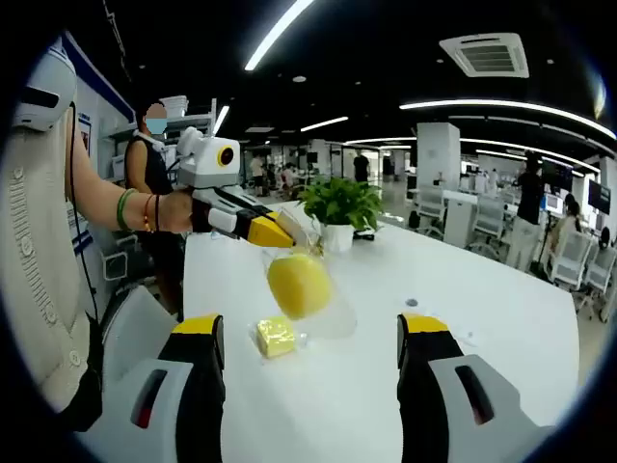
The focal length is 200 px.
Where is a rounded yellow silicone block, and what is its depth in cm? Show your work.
Location: (299, 279)
Opposite edges: (288, 256), (313, 313)
Span in pixels = √((313 - 288)² + (313 - 256)²) = 62 px
Physical span ≈ 6.7 cm
Distance = focal length × physical span / span in pixels = 200 × 6.7 / 62 = 21.6 cm
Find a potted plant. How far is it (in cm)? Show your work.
Location: (345, 206)
Opposite edges: (320, 222), (376, 192)
Span in pixels = √((376 - 320)² + (222 - 192)²) = 64 px
Physical span ≈ 27.1 cm
Distance = focal length × physical span / span in pixels = 200 × 27.1 / 64 = 84.7 cm
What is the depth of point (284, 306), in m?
0.216
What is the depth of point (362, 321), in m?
0.473
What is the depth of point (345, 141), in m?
5.871
